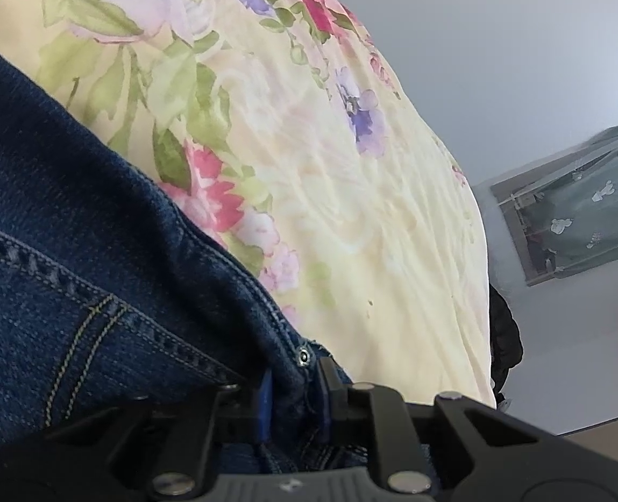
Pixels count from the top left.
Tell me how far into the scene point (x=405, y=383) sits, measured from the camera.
Somewhere near 23.3 cm.

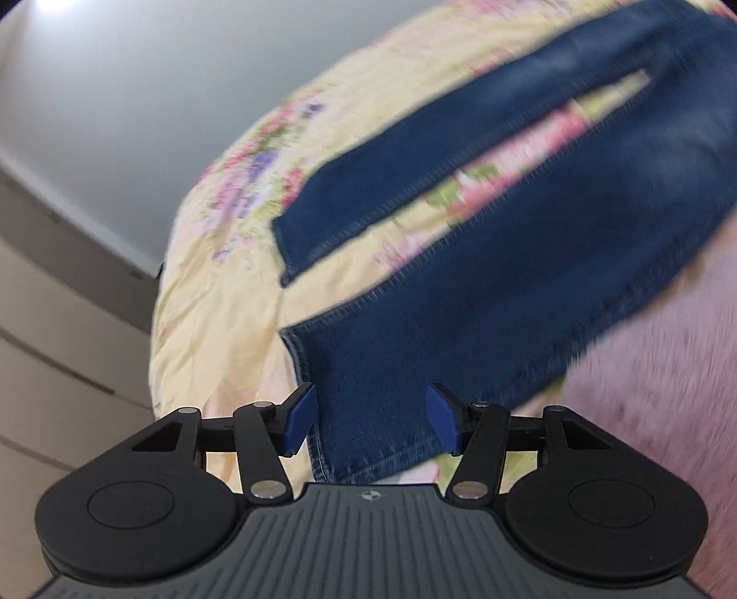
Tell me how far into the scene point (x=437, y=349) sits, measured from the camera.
Somewhere near 23.9 cm.

